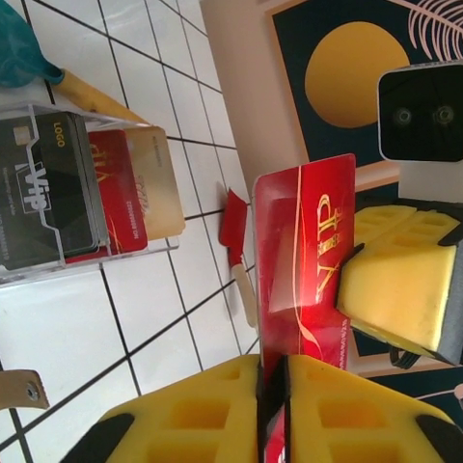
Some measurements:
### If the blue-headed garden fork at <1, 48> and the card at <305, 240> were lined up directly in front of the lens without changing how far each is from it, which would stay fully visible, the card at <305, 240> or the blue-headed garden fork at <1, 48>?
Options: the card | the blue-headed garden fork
the card

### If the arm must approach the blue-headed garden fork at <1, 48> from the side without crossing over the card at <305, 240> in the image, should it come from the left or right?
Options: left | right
left

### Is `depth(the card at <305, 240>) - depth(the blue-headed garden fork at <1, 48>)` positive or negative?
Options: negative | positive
negative

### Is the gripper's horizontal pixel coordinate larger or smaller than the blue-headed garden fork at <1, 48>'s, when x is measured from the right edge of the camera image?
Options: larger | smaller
smaller

